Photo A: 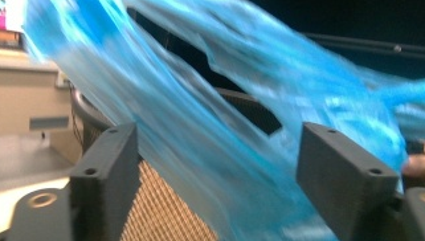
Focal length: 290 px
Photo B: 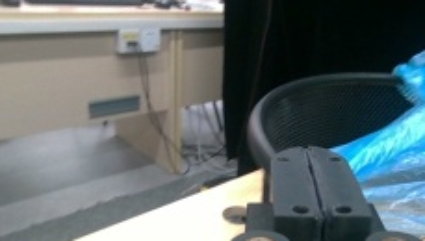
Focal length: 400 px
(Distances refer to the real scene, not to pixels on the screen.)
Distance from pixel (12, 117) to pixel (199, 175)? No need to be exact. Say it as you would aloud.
eight hundred twenty-three millimetres

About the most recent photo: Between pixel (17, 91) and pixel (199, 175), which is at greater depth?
pixel (199, 175)

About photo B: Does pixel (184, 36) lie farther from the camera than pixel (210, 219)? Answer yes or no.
yes

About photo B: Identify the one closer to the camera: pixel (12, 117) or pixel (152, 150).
pixel (12, 117)

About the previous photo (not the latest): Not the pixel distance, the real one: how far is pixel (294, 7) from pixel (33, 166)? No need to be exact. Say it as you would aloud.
one thousand seven hundred eighty-three millimetres

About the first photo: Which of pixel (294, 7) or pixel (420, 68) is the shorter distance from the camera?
pixel (420, 68)

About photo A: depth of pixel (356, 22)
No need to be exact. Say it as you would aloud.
one thousand one hundred forty-two millimetres

